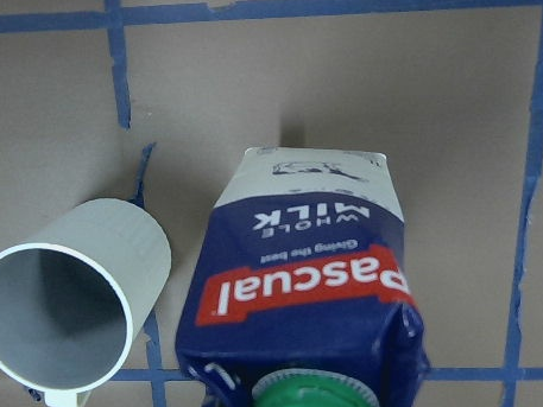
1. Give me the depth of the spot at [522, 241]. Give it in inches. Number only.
13.5
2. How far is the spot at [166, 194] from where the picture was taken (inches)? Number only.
13.7
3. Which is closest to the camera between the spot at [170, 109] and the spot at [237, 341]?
spot at [237, 341]
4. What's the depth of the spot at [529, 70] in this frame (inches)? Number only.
12.4
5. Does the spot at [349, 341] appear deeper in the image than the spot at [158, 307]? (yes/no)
No
